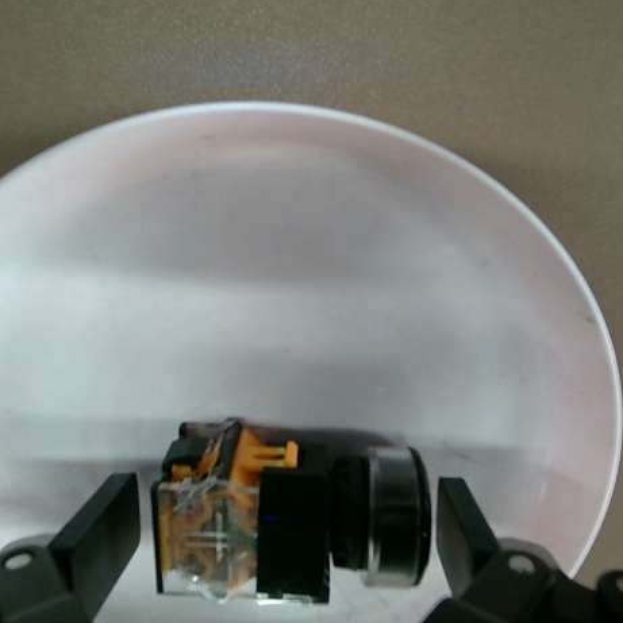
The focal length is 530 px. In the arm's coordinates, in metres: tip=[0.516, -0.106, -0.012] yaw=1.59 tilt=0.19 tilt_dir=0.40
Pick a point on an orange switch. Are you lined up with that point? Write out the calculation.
Orange switch: pixel (250, 522)
Going straight down, the gripper lands at: (293, 491)
Error right in the picture ≈ -0.010 m
Error up in the picture ≈ 0.019 m, after correcting for the viewing angle (in raw pixels, the point is below the landing spot)
Picture right, in the arm's axes = (cos(yaw), sin(yaw)) = (cos(1.59), sin(1.59)) = (-0.019, 1.000)
Picture up, in the arm's axes = (-sin(yaw), cos(yaw)) = (-1.000, -0.019)
Move = error right · picture right + error up · picture up = -0.010 · (-0.019, 1.000) + 0.019 · (-1.000, -0.019) = (-0.019, -0.010) m
Target = tip + move = (0.516, -0.106) + (-0.019, -0.010) = (0.497, -0.116) m
Length of the move = √((-0.019)² + (-0.010)²) = 0.021 m
Lined up (within 0.02 m)? 0.021 ≥ 0.02, so no
